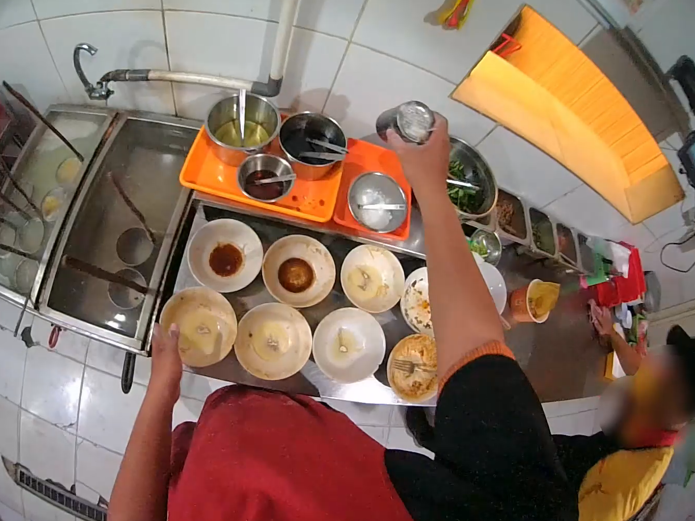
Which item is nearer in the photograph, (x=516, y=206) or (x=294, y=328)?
(x=294, y=328)

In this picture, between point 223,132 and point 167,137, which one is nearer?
point 223,132

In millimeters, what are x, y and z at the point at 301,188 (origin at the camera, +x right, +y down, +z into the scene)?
(-98, -155, 675)

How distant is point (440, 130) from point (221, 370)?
62.2cm

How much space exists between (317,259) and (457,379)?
1.418 feet

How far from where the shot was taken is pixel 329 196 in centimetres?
66.2

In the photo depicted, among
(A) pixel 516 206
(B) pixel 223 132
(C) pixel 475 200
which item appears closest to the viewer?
(B) pixel 223 132

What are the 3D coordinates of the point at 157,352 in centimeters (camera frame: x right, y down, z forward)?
(-31.0, 15.6, 44.7)

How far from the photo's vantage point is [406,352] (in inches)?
29.44

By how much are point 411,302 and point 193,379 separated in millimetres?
1056

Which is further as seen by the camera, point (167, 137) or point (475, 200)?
point (167, 137)

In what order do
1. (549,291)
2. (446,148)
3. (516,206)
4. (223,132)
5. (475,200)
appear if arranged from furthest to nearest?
(516,206)
(549,291)
(475,200)
(223,132)
(446,148)

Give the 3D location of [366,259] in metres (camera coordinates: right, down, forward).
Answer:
(0.045, -0.002, 0.770)

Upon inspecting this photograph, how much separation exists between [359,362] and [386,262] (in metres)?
0.246

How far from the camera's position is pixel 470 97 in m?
0.658

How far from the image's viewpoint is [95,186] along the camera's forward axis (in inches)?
24.53

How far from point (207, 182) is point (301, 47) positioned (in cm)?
35.6

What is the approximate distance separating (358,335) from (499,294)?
45.0 cm

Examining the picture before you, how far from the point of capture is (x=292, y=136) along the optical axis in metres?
0.732

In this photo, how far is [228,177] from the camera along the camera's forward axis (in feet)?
2.168

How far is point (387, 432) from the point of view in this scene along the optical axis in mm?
1547

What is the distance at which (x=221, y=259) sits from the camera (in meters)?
0.661

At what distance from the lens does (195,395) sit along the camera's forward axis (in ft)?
4.238
